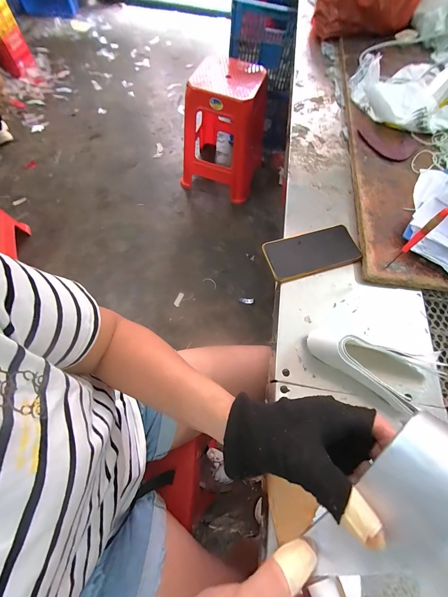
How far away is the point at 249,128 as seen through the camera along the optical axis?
1149 millimetres

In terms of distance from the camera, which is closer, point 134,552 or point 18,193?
point 134,552

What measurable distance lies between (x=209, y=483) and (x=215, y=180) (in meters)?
1.348

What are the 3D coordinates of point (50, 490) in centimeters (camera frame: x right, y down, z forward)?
(-11.3, 12.5, 16.0)

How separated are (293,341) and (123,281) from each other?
0.976 meters

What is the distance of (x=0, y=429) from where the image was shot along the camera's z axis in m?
0.143

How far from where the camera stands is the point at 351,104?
0.592m

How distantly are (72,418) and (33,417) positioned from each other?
0.035 meters

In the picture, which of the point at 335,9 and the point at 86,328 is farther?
the point at 335,9

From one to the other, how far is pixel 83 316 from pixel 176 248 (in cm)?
108.4

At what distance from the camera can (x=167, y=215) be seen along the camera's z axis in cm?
136.4

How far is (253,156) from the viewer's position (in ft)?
4.535

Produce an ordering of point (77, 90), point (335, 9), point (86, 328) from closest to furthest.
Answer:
point (86, 328) → point (335, 9) → point (77, 90)

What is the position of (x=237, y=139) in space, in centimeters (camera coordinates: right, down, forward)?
(6.1, -74.4, 114.9)

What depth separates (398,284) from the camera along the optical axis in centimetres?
40.6

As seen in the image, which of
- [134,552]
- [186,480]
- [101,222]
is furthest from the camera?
[101,222]

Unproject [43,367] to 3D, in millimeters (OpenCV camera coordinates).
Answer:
(-130, 50, 176)

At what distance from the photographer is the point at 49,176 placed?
4.809 ft

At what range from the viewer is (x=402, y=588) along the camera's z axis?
10.27 inches

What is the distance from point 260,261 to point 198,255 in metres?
0.322

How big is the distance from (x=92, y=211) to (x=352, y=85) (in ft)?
4.385

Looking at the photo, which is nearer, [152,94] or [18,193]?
[18,193]

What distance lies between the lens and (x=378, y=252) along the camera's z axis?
41.4cm
